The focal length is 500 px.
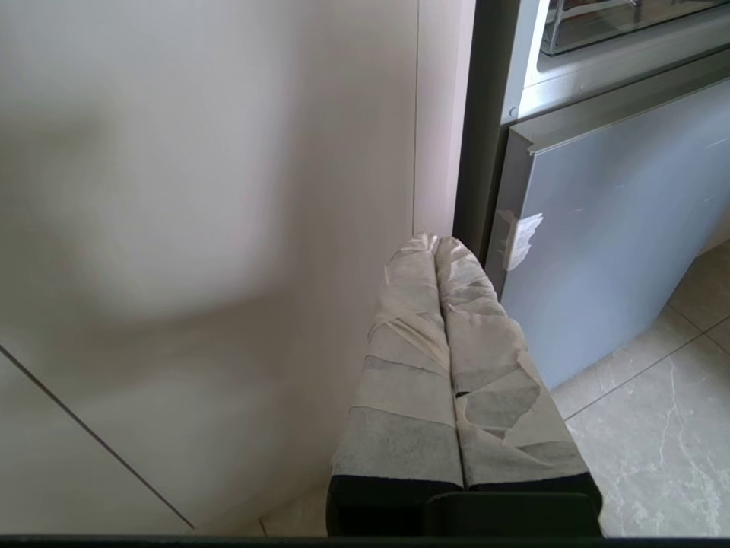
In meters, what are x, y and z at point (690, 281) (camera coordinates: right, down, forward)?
(0.933, 0.023, 1.365)

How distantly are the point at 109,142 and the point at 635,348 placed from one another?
127.6cm

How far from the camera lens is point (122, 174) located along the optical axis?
390 mm

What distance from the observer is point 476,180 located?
626mm

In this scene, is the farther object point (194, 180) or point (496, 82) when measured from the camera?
point (496, 82)

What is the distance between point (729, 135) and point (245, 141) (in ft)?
2.40

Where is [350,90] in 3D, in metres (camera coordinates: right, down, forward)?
(-0.012, -0.166, 0.451)

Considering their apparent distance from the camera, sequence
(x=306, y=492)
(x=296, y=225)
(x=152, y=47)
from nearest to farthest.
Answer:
1. (x=152, y=47)
2. (x=296, y=225)
3. (x=306, y=492)

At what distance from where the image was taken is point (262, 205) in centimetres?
47.9

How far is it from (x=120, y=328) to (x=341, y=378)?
37.4 centimetres

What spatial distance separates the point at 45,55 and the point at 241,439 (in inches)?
22.11

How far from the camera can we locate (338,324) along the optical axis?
0.68m

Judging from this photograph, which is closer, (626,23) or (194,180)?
(194,180)

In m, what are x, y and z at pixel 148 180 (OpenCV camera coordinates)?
(-0.172, -0.074, 0.404)

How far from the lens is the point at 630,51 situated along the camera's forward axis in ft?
1.92

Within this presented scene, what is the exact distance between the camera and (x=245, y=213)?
475 mm

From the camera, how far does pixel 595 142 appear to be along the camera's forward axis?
0.56 meters

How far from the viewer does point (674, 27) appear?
606 millimetres

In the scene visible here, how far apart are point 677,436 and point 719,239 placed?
568 millimetres

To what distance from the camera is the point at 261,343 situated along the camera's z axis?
61.2 centimetres

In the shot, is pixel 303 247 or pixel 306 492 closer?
pixel 303 247

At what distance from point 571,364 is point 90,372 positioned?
94.8 centimetres

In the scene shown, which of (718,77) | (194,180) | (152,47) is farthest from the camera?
(718,77)
